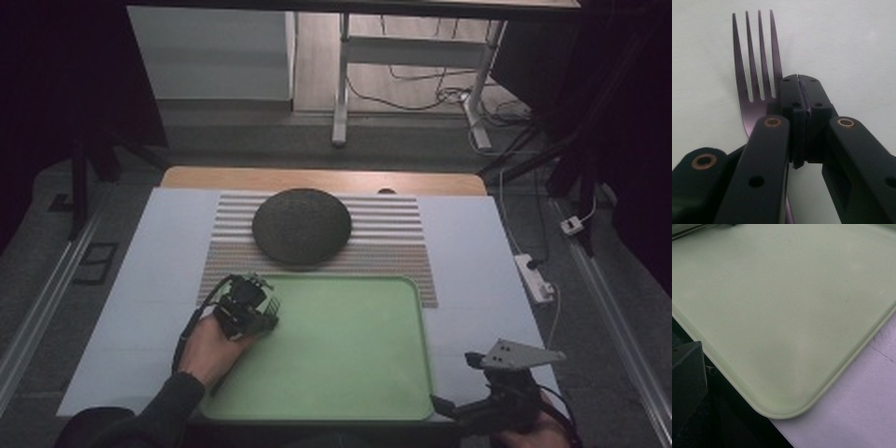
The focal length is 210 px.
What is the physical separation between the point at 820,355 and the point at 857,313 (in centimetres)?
6.0

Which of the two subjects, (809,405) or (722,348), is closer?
(809,405)

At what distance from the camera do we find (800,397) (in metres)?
0.178

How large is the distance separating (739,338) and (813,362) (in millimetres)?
81

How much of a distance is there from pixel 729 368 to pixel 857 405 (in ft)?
0.389

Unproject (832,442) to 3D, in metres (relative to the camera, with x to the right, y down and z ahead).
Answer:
(0.036, 0.081, 0.159)

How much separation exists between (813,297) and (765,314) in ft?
0.184

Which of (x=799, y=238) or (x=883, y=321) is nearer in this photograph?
(x=883, y=321)

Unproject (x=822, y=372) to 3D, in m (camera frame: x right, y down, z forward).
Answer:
(0.034, 0.032, 0.186)

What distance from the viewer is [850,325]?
0.205 metres

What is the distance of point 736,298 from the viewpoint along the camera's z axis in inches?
9.87

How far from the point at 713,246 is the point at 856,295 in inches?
8.68

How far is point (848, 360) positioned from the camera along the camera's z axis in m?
0.179

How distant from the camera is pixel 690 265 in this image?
0.980 feet

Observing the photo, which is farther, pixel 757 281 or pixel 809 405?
pixel 757 281

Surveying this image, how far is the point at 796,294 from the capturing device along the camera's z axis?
23.7 cm

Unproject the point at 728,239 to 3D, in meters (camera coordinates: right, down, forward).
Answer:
(-0.081, -0.144, 0.315)

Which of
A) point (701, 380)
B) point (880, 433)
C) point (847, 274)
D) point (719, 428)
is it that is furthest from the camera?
point (847, 274)

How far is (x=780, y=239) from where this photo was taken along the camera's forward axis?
0.293m

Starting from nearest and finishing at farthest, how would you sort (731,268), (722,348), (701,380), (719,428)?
(701,380)
(719,428)
(722,348)
(731,268)

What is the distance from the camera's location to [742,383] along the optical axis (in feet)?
0.634

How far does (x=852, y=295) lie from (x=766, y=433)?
15.9cm

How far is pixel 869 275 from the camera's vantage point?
0.232 metres
